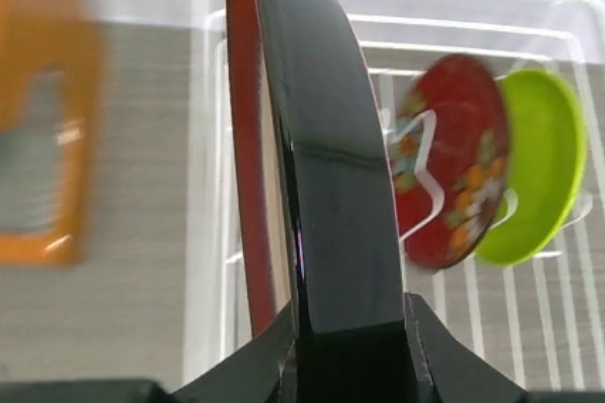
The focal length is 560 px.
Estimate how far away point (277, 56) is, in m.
0.10
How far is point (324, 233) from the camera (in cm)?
9.8
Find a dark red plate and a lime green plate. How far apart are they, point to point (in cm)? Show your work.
Dark red plate: pixel (453, 104), depth ~ 39.7 cm
Lime green plate: pixel (543, 104), depth ~ 39.4 cm
Offset in the image plane ~ 6.3 cm
Depth offset = 39.7 - 39.4 = 0.3 cm
Straight-line distance = sqrt(offset in the image plane**2 + depth offset**2) = sqrt(6.3**2 + 0.3**2) = 6.3 cm
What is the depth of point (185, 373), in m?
0.41
